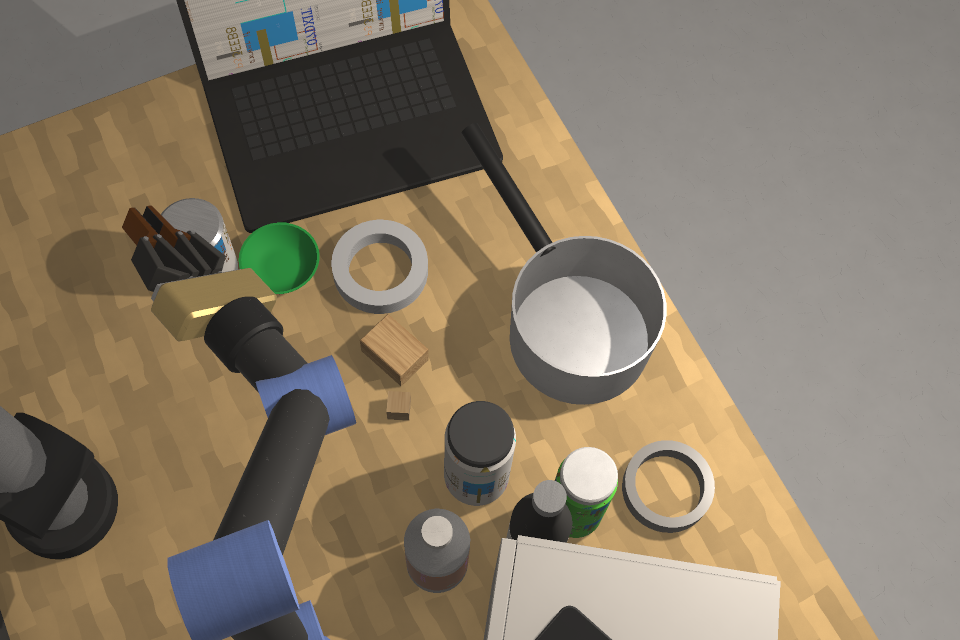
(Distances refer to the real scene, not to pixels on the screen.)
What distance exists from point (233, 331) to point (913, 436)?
1631mm

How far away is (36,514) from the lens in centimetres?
111.1

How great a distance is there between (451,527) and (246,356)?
10.62 inches

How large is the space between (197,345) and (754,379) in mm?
1277

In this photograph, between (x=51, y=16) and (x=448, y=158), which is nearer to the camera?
(x=448, y=158)

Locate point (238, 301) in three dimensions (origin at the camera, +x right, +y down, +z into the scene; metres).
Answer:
(-0.213, -0.016, 1.026)

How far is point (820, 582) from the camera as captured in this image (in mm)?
1254

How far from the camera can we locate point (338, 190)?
1.42m

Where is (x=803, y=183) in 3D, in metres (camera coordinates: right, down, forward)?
(0.686, -0.289, 2.465)

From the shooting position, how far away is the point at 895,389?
2.28 m

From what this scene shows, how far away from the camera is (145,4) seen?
260.0 cm

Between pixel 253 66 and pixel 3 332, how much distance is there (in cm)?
44.6

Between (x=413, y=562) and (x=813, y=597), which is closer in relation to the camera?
(x=413, y=562)

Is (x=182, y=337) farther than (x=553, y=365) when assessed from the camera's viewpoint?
No

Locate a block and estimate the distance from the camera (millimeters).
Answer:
(394, 350), 1311 millimeters

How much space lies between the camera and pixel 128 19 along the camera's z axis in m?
2.58

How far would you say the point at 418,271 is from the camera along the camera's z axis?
136.4 cm

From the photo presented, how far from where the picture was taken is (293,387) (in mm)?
983
